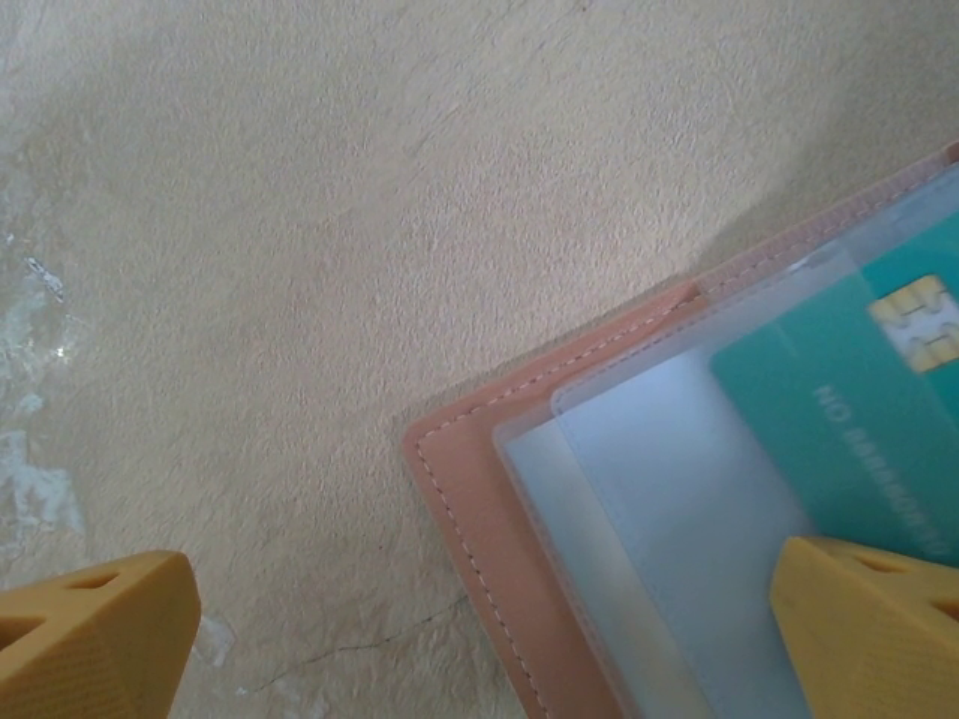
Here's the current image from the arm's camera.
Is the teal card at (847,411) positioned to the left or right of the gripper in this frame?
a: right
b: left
a
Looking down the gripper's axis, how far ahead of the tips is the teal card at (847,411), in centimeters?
0.5 cm
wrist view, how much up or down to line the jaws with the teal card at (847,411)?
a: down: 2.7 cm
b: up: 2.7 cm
b
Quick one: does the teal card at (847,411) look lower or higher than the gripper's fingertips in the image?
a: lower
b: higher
b
